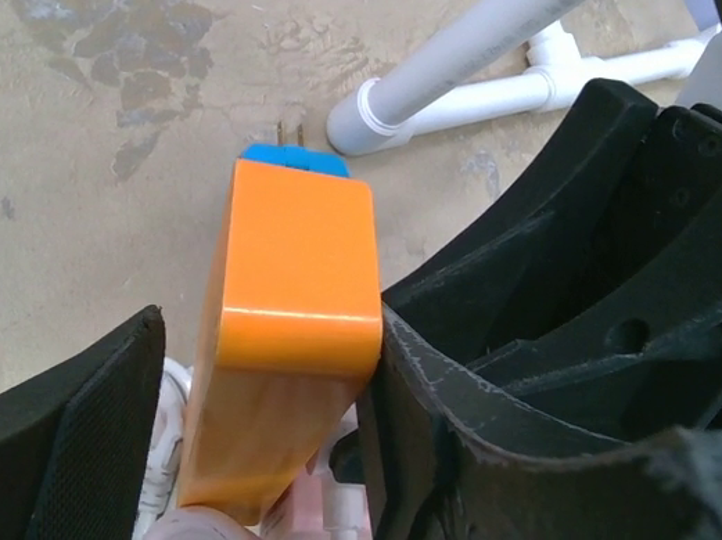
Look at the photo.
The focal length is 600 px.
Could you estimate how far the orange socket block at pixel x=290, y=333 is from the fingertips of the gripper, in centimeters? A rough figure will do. The gap is 4 centimetres.
